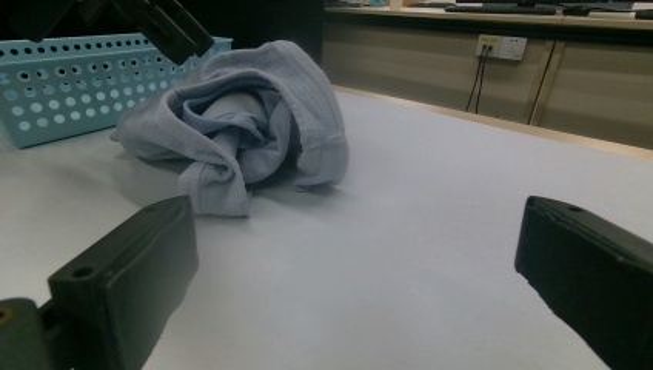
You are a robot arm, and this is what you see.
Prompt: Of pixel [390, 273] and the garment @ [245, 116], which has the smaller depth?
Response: The closer one is pixel [390, 273].

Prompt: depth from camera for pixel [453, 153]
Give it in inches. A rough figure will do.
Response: About 14 inches.

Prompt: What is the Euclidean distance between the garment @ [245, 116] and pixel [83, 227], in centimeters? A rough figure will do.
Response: 14 centimeters or so.

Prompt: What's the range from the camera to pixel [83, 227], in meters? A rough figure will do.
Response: Depth: 0.24 meters.

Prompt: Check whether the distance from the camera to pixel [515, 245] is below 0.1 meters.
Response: Nope

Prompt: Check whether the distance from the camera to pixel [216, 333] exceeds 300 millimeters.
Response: Nope

